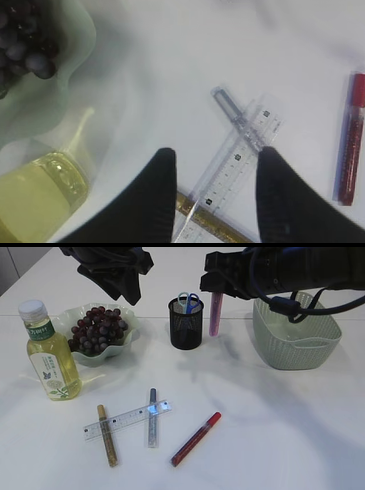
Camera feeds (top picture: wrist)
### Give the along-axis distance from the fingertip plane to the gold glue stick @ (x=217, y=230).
16.1 centimetres

